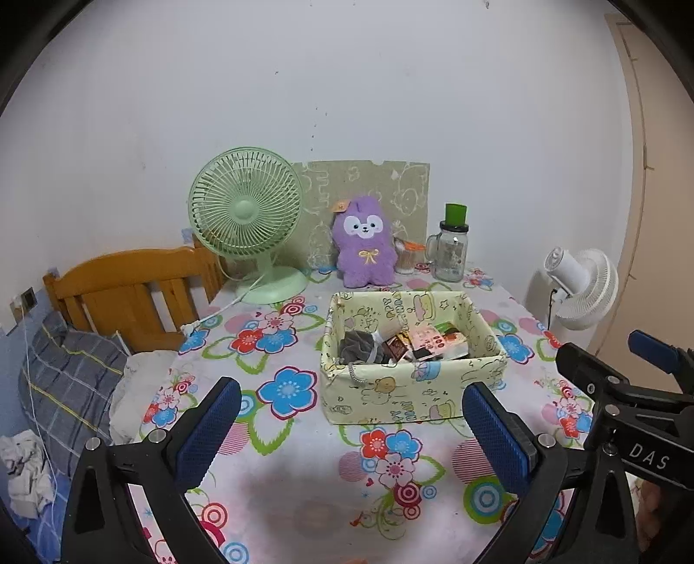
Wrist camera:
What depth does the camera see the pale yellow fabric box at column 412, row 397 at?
Estimated at 0.255 meters.
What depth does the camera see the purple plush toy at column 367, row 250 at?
Estimated at 0.581 meters.
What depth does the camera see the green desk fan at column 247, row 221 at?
Estimated at 0.426 meters.
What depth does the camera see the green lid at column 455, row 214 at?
Estimated at 0.553 meters.
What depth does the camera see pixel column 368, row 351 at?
Estimated at 0.310 meters.
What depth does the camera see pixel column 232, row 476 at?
Estimated at 0.224 meters.
